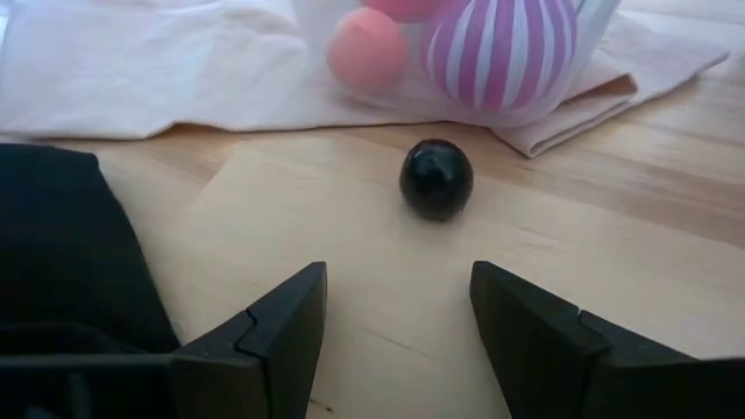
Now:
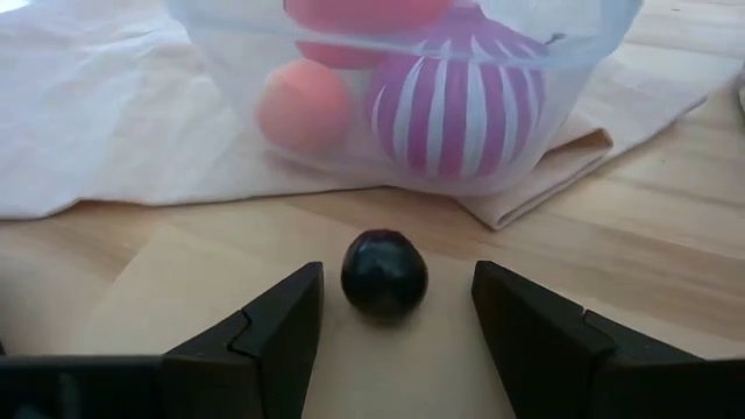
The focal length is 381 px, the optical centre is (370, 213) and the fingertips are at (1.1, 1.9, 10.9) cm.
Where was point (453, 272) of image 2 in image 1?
[492, 188]
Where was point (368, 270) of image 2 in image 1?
[425, 170]
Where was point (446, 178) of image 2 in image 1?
[487, 110]
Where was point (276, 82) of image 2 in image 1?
[347, 23]
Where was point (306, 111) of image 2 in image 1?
[371, 52]
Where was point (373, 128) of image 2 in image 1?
[428, 66]
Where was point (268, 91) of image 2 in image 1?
[340, 32]
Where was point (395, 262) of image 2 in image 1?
[448, 165]
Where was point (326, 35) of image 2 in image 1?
out of view
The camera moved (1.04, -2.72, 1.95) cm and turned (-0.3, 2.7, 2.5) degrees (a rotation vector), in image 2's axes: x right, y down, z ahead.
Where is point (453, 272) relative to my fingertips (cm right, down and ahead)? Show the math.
Same point in image 1: (492, 188)
Lens distortion: small
Without the rotation = (492, 188) rotated by (0.3, -2.7, -2.5) degrees = (471, 182)
Disparity in y = 182 - 272 = -90 px
Pixels from centre = 182 - 213 = -31 px
Depth = (focal length · move down - pixels from centre · move ahead) / disparity = (381 · (-2.72) - (-31) · 1.95) / (-90) = (-1036.32 - (-60.45)) / (-90) = -975.87 / (-90) = 10.8 cm
Right of the camera = (x - centre x) · depth / focal length = (453 - 370) · 10.8 / 381 = 2.4 cm
Down from the camera = (y - centre y) · depth / focal length = (272 - 213) · 10.8 / 381 = 1.7 cm
From the fingertips = (right, down, depth) - fingertips = (2.4, 1.7, 10.8) - (1.1, 1.9, 10.9) = (1.3, -0.2, -0.1) cm
Between the fingers? yes
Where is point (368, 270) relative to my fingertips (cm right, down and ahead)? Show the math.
Same point in image 1: (425, 170)
Lens distortion: small
Without the rotation = (425, 170) rotated by (0.3, -2.7, -2.5) degrees = (405, 166)
Disparity in y = 166 - 270 = -104 px
Pixels from centre = 166 - 213 = -47 px
Depth = (focal length · move down - pixels from centre · move ahead) / disparity = (381 · (-2.72) - (-47) · 1.95) / (-104) = (-1036.32 - (-91.65)) / (-104) = -944.67 / (-104) = 9.1 cm
Right of the camera = (x - centre x) · depth / focal length = (368 - 370) · 9.1 / 381 = 0.0 cm
Down from the camera = (y - centre y) · depth / focal length = (270 - 213) · 9.1 / 381 = 1.4 cm
From the fingertips = (right, down, depth) - fingertips = (0.0, 1.4, 9.1) - (1.1, 1.9, 10.9) = (-1.1, -0.5, -1.8) cm
Between the fingers? maybe
